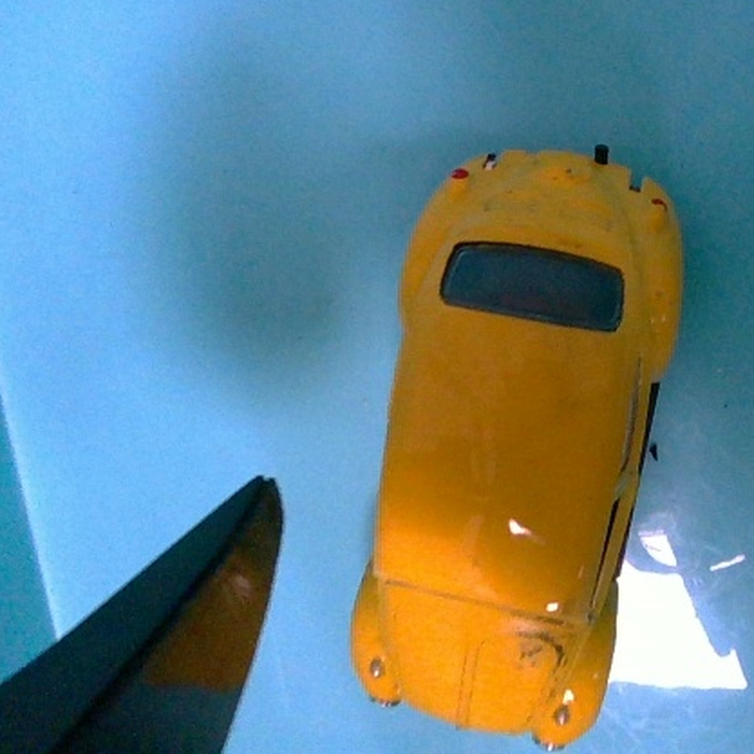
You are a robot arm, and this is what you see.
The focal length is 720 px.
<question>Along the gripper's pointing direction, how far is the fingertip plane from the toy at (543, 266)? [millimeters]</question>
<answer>Looks like 15 millimeters.</answer>
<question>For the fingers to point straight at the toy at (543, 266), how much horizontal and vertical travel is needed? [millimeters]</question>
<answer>Just 0 millimeters to the left and 26 millimeters up.</answer>
